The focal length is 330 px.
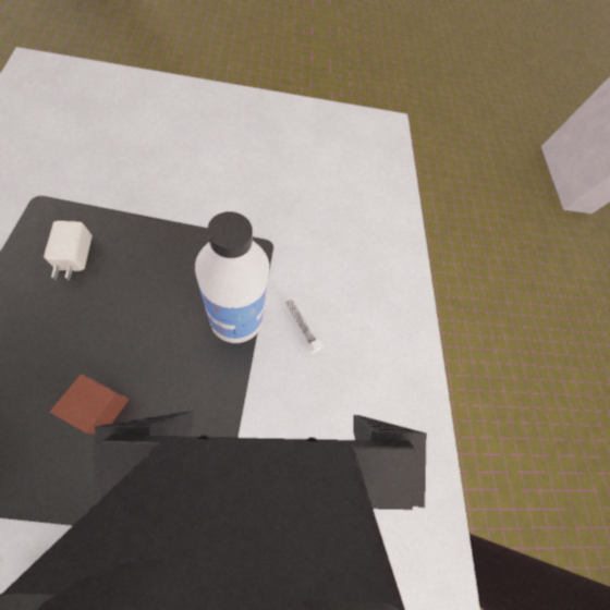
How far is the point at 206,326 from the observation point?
0.366 m

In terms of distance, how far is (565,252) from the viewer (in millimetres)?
1602

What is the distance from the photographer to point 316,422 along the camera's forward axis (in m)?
0.347

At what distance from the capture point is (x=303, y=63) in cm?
183.9

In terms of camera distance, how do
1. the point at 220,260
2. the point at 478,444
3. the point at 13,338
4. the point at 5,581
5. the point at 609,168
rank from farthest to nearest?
the point at 609,168 → the point at 478,444 → the point at 13,338 → the point at 5,581 → the point at 220,260

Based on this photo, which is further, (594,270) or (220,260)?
(594,270)

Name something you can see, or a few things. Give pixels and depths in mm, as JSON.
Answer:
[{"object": "bottle", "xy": [232, 278], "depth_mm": 246}, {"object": "block", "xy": [88, 404], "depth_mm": 286}, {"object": "plug", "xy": [68, 247], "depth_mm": 346}, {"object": "bolt", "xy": [304, 328], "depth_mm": 373}]

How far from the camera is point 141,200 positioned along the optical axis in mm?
416

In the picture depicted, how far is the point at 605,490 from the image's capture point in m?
1.178

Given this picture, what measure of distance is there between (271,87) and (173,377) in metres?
1.825

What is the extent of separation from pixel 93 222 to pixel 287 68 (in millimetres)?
1845

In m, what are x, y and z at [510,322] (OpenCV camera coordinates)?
(0.855, 0.075, 1.391)

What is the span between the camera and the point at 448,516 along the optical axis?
1.088 ft

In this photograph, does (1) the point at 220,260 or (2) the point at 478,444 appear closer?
(1) the point at 220,260

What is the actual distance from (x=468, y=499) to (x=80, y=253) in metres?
1.275

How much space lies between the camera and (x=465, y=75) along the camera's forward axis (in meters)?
2.049

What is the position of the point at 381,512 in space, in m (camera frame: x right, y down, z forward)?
(0.074, 0.201, 0.324)

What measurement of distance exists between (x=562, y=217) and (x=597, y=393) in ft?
2.918
